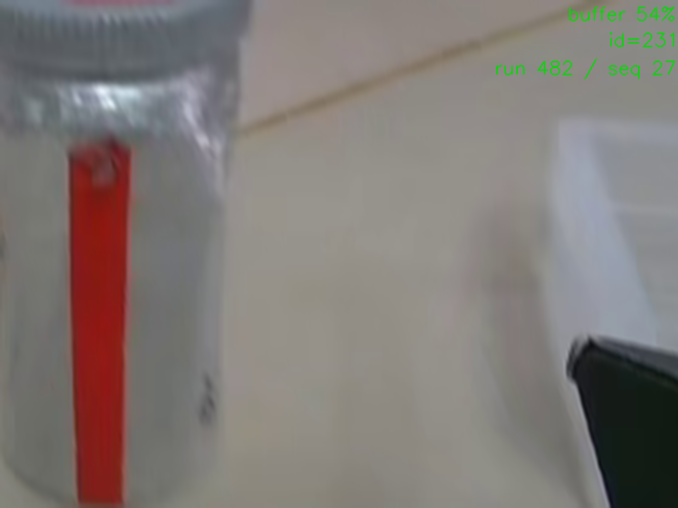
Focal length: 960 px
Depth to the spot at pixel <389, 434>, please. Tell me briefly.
Maybe 209 millimetres.

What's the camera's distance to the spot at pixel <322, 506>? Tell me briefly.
Roughly 190 millimetres.

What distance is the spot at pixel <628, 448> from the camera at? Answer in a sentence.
The camera is 96 millimetres from the spot at pixel <628, 448>.

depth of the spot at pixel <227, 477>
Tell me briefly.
About 193 millimetres from the camera.

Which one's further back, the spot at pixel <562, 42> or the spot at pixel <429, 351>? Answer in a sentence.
It would be the spot at pixel <562, 42>.

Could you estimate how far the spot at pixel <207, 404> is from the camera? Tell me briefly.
Close to 195 millimetres.

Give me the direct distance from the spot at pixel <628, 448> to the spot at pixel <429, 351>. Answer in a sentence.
I get 137 millimetres.

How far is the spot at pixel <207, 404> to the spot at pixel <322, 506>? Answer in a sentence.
They're about 31 millimetres apart.

